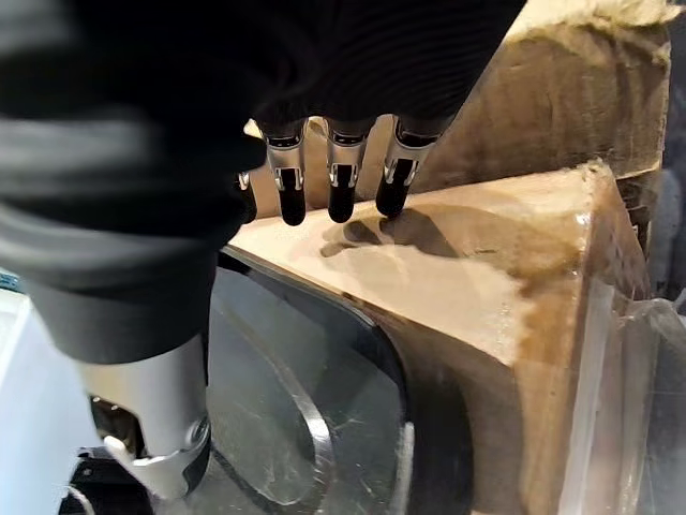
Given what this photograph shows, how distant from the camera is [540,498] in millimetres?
79

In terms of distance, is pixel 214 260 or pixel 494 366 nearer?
pixel 214 260

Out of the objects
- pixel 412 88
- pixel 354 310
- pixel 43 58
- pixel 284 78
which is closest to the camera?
pixel 43 58

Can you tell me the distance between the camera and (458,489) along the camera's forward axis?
0.265 ft

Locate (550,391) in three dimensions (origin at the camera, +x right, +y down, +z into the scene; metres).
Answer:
(0.057, 0.030, 0.087)

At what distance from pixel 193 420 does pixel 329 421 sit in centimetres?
4.0

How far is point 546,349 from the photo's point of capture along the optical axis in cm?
9.2

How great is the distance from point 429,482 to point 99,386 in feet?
0.230

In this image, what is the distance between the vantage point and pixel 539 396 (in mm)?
87

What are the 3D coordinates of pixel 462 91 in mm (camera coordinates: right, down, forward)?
(34, -46, 85)

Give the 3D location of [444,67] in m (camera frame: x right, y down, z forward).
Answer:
(0.026, -0.045, 0.074)

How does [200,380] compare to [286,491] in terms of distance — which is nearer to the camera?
[200,380]

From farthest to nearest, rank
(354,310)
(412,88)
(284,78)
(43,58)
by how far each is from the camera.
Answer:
(354,310) > (412,88) > (284,78) > (43,58)

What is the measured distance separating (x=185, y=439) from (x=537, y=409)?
0.282 feet

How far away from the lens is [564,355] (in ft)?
0.295

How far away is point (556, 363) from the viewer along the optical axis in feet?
0.294

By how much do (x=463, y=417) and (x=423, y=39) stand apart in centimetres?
9.0

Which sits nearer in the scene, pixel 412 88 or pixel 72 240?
pixel 72 240

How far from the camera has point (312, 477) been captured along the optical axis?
102 millimetres

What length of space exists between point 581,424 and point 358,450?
0.056m

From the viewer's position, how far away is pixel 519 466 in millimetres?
83

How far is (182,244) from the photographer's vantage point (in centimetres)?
5.3

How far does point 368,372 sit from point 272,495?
5.6 cm
